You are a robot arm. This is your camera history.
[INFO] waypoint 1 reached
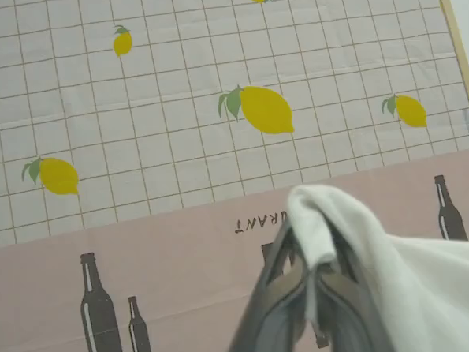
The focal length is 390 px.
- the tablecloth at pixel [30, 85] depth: 625 millimetres
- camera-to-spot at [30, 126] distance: 613 millimetres
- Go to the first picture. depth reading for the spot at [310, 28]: 640 millimetres
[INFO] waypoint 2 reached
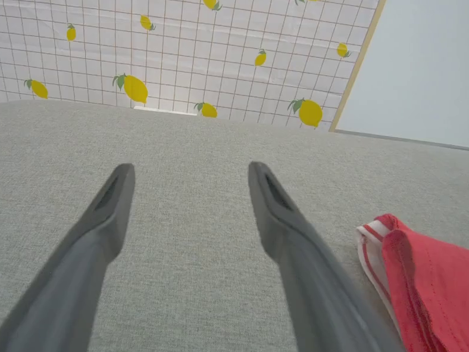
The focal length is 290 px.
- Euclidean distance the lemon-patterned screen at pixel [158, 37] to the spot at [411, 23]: 858 millimetres
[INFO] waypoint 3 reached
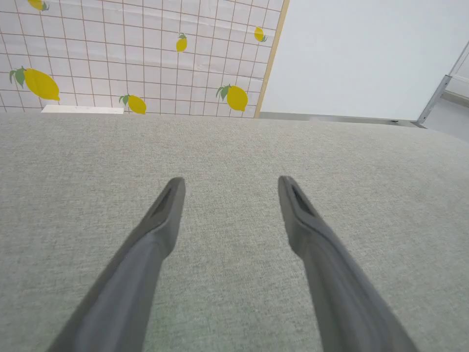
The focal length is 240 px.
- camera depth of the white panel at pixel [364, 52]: 1068 millimetres
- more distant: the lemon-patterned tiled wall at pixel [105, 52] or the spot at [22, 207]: the lemon-patterned tiled wall at pixel [105, 52]
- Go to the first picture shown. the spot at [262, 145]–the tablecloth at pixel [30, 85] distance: 355 millimetres
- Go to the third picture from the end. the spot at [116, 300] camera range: 554 millimetres
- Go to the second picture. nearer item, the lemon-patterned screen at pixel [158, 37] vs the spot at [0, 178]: the spot at [0, 178]
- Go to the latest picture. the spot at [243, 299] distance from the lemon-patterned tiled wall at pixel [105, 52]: 744 millimetres
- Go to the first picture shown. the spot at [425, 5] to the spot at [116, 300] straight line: 696 millimetres
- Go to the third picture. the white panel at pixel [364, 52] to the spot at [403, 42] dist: 212 millimetres
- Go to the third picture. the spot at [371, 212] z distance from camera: 211 millimetres
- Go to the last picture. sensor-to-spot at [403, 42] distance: 1095 millimetres
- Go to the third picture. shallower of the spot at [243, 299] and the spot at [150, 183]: the spot at [243, 299]
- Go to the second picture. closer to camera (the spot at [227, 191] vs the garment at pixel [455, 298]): the garment at pixel [455, 298]
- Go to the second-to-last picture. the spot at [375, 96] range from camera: 1190 millimetres
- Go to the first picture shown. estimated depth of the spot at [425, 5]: 647 millimetres
